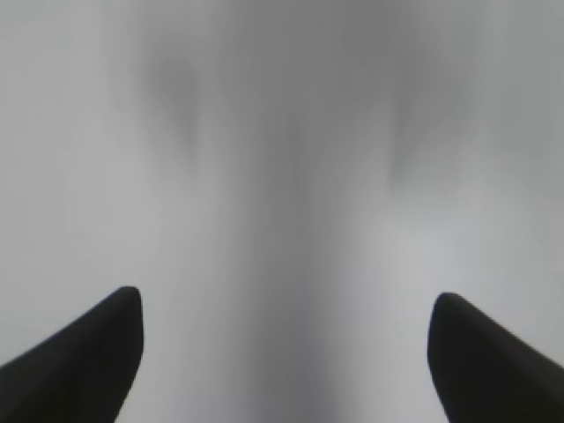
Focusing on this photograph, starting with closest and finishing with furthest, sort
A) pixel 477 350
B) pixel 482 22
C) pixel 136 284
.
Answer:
pixel 477 350, pixel 482 22, pixel 136 284

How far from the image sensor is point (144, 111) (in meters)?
0.199

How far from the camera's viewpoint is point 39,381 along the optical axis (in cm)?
7.5

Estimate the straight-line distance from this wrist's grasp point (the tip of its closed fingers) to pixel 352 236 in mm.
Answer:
82

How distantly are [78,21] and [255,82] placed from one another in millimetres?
85

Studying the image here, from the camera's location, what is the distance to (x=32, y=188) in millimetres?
219

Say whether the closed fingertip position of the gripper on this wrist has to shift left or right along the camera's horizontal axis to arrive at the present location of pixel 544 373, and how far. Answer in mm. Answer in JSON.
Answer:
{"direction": "right", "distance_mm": 46}

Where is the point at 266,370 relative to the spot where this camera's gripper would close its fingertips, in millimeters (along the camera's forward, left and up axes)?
(99, 10, -52)

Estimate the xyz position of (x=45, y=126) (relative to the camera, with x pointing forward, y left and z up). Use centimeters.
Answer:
(21.0, 11.4, 3.4)

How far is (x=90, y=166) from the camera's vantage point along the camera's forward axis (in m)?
0.211

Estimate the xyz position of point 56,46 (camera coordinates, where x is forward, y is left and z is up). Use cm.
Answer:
(20.0, 10.3, 6.9)

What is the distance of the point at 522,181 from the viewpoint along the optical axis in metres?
0.176

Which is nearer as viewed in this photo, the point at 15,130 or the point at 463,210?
the point at 463,210

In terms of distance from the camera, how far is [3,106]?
212 mm

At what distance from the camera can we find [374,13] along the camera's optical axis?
172mm

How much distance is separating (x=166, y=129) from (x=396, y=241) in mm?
115

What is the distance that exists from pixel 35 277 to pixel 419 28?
0.727 feet

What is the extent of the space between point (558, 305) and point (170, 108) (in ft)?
0.618

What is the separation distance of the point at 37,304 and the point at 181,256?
90mm

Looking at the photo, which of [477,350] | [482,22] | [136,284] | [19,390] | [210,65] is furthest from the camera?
[136,284]

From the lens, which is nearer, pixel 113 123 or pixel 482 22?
pixel 482 22

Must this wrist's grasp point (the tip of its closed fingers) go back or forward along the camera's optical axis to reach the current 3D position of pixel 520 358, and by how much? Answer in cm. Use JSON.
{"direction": "back", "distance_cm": 3.4}

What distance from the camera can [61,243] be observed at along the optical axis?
0.224 metres

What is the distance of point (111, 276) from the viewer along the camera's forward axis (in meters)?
0.223

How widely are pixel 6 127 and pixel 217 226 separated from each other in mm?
115

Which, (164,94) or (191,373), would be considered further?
(191,373)

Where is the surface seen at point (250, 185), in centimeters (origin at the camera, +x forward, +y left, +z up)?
(19.8, 1.4, 0.5)
